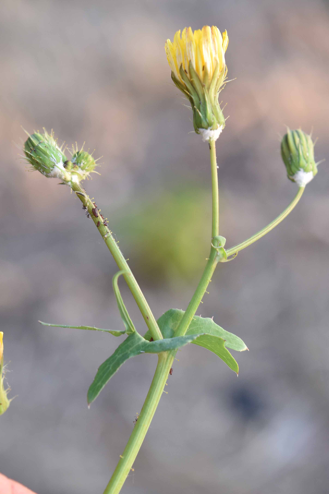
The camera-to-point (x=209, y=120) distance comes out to 0.093 meters.
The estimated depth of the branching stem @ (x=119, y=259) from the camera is 0.086 meters.
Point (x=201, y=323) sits 0.095 meters from the camera.
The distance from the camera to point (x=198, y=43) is 0.091 meters.
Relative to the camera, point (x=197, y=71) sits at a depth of 0.093 meters.
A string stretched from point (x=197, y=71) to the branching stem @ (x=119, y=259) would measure 0.034 meters.
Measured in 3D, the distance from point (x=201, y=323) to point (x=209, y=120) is 0.035 meters.
